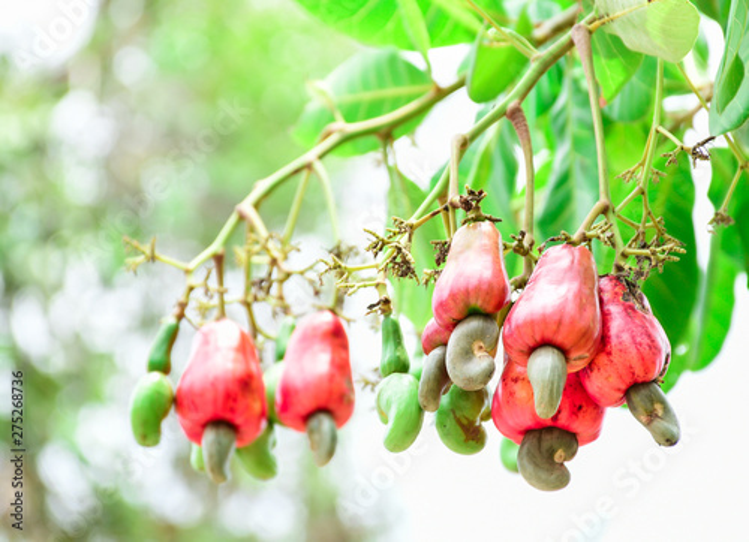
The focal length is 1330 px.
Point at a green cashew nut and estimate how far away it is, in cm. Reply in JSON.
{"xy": [400, 410], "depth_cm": 63.8}
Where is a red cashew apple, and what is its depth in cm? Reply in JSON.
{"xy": [555, 322], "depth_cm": 55.9}
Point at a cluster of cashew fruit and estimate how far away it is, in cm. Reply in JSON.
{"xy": [540, 357], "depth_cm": 56.0}
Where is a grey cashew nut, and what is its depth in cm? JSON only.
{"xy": [472, 352], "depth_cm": 57.0}
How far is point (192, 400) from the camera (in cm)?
72.5
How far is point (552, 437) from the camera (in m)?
0.59
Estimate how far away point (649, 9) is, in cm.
63.5
